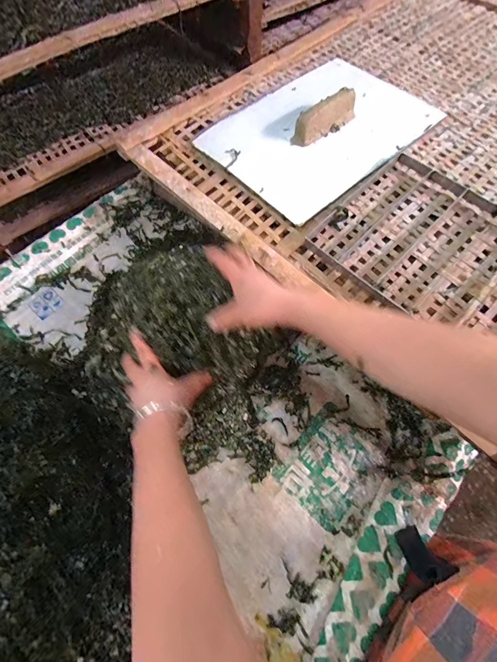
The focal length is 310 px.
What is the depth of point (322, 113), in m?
0.54
